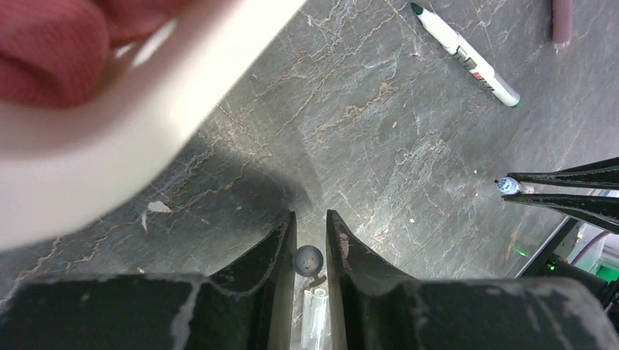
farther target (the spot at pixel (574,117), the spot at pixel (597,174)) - the spot at pixel (574,117)
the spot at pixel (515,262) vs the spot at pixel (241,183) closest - the spot at pixel (241,183)
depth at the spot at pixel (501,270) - 14 inches
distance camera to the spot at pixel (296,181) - 6 inches
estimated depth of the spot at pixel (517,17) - 8 inches
